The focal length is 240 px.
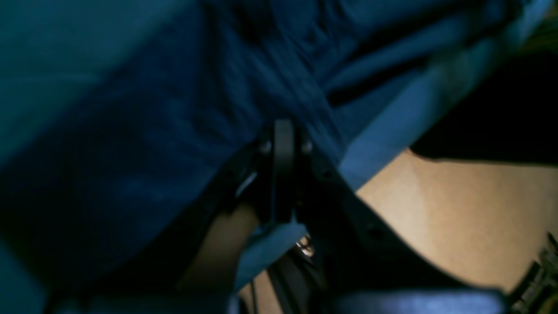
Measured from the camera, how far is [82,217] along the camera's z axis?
15.4 centimetres

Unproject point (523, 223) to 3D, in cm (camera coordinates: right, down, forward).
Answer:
(133.3, 35.9, 129.3)

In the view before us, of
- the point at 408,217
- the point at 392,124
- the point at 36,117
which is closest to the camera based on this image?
the point at 36,117

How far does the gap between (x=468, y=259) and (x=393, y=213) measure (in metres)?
0.528

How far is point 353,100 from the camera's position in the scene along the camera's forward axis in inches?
7.37

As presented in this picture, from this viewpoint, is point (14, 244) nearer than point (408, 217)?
Yes

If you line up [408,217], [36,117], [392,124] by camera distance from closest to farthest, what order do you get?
1. [36,117]
2. [392,124]
3. [408,217]

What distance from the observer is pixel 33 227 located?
0.486 ft

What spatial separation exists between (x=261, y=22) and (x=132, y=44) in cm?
8.6

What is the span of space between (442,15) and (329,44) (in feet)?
0.344

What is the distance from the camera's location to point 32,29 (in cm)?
14.1

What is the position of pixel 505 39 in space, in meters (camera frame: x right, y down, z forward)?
(0.206, -0.111, 0.215)

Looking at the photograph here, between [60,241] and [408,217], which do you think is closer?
[60,241]

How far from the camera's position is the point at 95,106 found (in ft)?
0.493

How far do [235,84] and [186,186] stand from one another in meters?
0.079

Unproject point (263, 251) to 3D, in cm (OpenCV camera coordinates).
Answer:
(-1.6, 7.3, 18.8)

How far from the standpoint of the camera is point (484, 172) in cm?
122.0

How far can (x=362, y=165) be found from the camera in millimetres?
206

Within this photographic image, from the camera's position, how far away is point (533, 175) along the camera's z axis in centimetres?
129.9

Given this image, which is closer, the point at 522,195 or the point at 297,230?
the point at 297,230

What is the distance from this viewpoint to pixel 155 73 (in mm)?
156

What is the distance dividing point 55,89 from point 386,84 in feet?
0.761

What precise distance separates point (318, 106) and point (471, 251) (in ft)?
4.935
